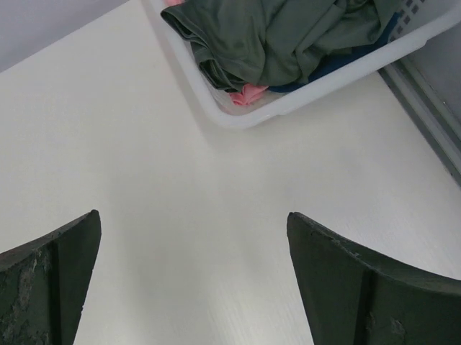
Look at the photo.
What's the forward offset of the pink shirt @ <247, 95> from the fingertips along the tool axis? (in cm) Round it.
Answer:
about 23 centimetres
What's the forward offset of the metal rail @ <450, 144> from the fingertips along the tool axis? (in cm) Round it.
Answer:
about 17 centimetres
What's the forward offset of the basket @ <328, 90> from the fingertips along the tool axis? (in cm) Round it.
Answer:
about 17 centimetres
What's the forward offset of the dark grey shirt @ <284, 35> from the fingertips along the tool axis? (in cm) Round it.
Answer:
about 25 centimetres
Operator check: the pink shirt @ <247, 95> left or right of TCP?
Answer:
right
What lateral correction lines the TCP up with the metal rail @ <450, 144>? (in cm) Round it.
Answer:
right: 28 centimetres
